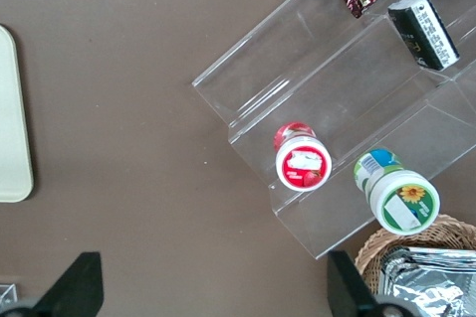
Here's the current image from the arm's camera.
In camera coordinates, the red-lidded bottle seen at <301, 163> has a depth of thirty-eight centimetres.
The separation between the fingertips and the green gum seen at <399, 194> measures twenty-two centimetres.
Measured left/right from the fingertips, the red-lidded bottle seen at <301, 163> sits seven centimetres right.
